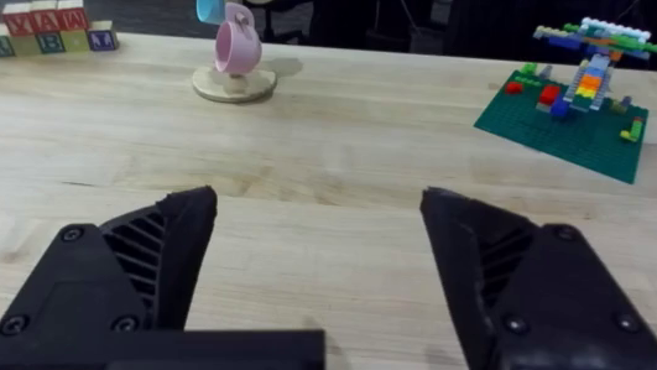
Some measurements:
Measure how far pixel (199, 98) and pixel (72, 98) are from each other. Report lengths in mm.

approx. 144 mm

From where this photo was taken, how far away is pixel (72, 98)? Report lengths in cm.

approx. 50.6 cm

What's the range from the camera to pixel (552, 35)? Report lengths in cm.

approx. 50.0 cm

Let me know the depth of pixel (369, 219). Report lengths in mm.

approx. 393 mm

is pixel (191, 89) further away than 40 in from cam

no

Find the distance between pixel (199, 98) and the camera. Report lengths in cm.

approx. 52.0 cm

